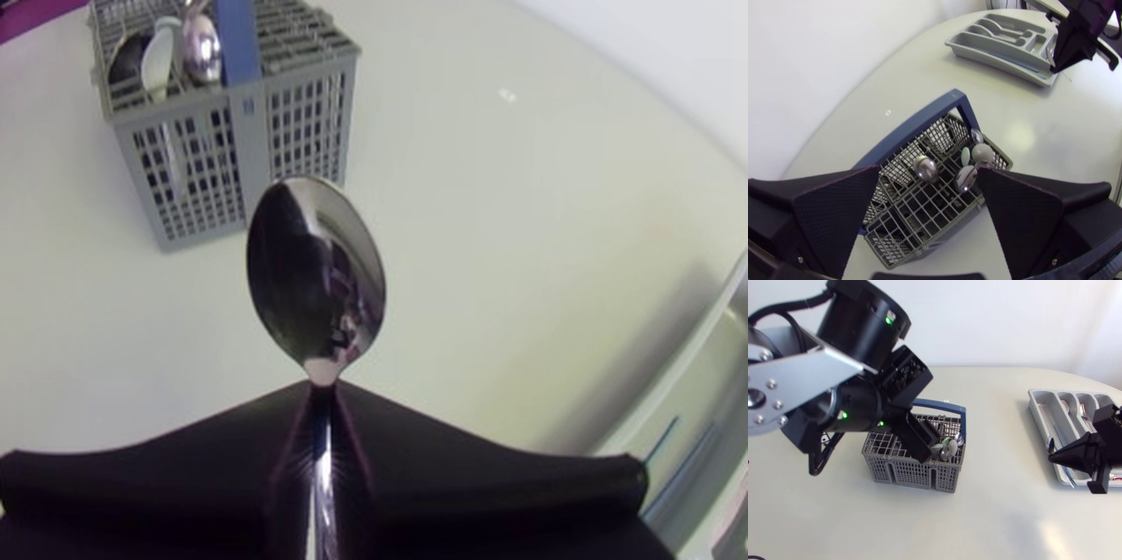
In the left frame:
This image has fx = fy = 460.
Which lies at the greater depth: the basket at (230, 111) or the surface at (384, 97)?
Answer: The surface at (384, 97)
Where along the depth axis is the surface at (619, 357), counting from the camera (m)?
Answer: 0.288m
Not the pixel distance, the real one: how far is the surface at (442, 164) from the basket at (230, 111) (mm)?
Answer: 201mm
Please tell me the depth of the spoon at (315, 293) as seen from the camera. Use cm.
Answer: 8.9cm
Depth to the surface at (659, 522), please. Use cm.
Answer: 21.4cm
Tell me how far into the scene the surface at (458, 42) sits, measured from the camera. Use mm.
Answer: 507mm
